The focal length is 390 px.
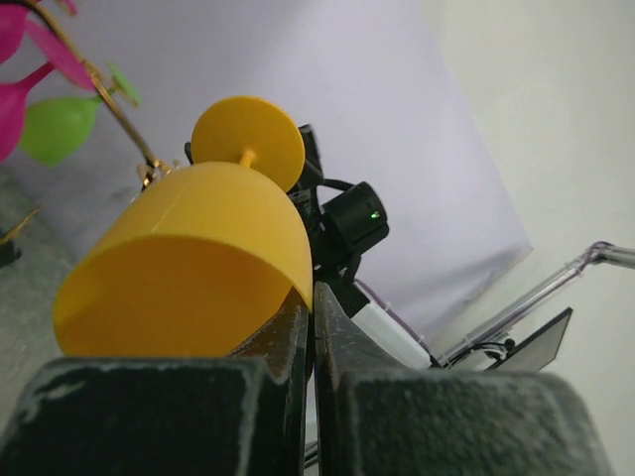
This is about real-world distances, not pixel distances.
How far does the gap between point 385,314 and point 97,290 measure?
428 millimetres

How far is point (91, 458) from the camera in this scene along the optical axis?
0.03 metres

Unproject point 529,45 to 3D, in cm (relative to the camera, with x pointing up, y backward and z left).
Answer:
(46.8, -91.9, -50.9)

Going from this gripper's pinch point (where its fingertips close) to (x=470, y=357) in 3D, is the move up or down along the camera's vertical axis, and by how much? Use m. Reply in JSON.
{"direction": "down", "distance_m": 0.242}

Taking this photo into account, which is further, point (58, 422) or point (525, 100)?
point (525, 100)

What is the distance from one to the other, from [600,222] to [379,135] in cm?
70.2

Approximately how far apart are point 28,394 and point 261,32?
0.85 metres

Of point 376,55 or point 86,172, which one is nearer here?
point 86,172

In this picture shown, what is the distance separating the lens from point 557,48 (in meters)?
0.93

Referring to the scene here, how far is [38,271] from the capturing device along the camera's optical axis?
24.13 inches

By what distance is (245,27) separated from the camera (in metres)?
0.76

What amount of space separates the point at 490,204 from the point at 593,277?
377 mm

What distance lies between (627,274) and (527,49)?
0.67 metres

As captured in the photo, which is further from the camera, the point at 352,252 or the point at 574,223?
the point at 574,223

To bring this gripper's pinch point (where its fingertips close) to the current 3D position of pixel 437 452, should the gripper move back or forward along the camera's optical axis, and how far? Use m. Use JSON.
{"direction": "back", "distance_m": 0.113}

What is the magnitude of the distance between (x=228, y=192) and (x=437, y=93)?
0.86 m

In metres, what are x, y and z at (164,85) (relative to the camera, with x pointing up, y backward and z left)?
(0.304, -0.755, 0.299)

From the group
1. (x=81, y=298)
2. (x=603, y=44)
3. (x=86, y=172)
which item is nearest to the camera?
(x=81, y=298)

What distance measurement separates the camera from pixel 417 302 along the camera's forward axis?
0.96 metres

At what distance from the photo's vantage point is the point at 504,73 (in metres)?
0.92

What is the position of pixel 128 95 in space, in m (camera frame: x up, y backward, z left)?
(0.216, -0.573, 0.280)

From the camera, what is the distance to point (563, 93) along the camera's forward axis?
96.1cm

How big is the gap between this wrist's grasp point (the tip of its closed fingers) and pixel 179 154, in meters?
0.71

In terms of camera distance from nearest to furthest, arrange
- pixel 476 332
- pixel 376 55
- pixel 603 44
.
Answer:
pixel 376 55 → pixel 476 332 → pixel 603 44

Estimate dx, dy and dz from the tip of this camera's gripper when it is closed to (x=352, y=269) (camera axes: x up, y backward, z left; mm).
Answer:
(-15, -314, -42)

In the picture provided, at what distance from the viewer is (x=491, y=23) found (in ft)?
2.92

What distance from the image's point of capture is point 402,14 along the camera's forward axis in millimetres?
820
